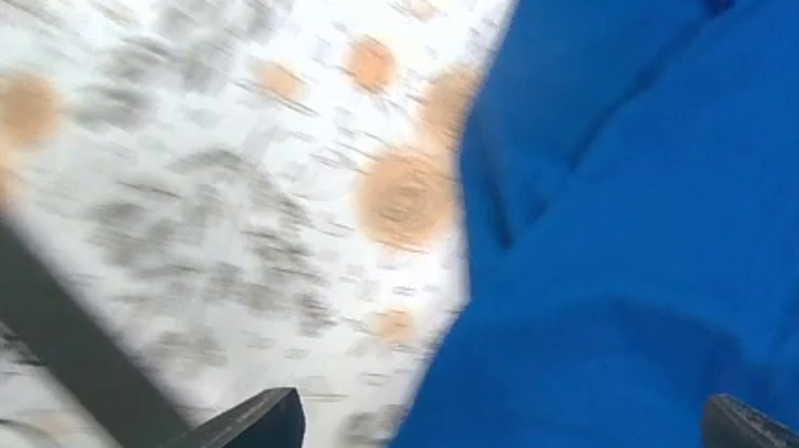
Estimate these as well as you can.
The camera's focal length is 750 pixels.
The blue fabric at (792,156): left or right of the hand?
right

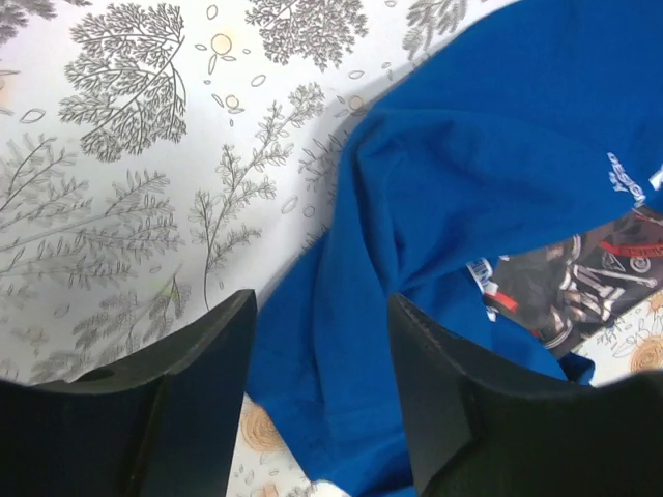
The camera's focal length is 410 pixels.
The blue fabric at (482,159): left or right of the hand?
right

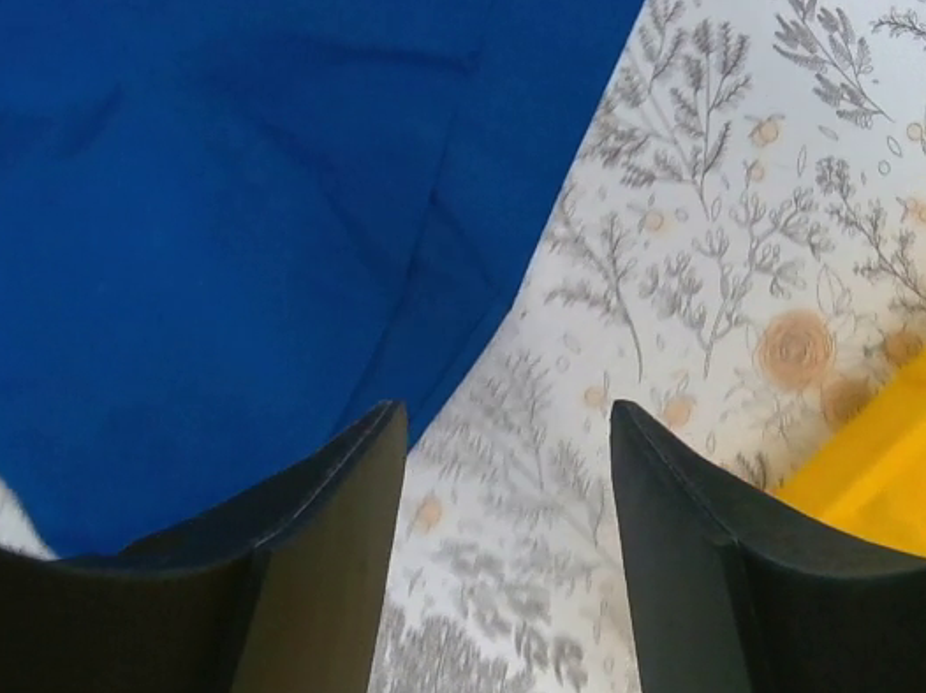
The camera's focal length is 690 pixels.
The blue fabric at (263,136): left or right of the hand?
left

